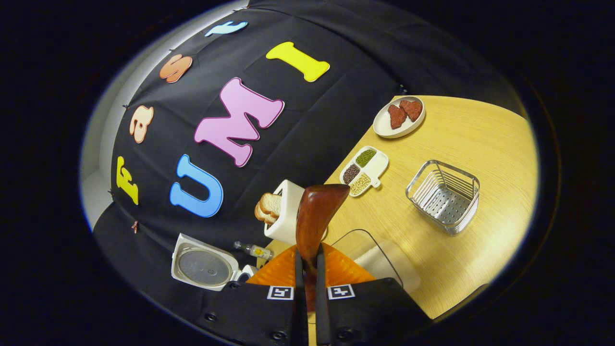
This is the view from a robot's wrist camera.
> Need the closer of the brown wooden spoon @ 316,212 and point 391,244 to the camera.
The brown wooden spoon @ 316,212.
> What distance separates the small bottle @ 252,249 from the camera?
55.9 cm.
> Say whether point 325,158 is located less than 100 cm from the camera that shot this.
Yes.
> distance from the brown wooden spoon @ 316,212 to the small bottle @ 252,249?
61.7 cm.
> How far is it from point 288,224 over to point 322,227?
31.2 cm.
> distance from camera to point 399,214?
26.8 cm.
